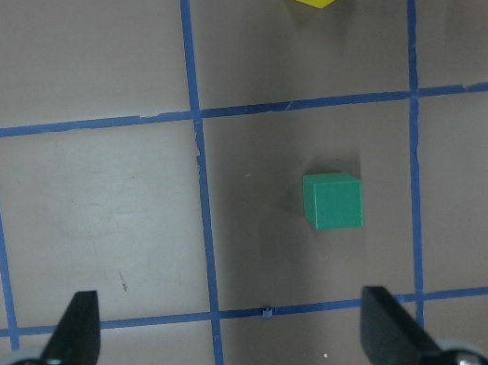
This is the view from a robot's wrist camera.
- From the tips of the fingers, how far is it to the green cube (cm)? Digits only.
= 30.7
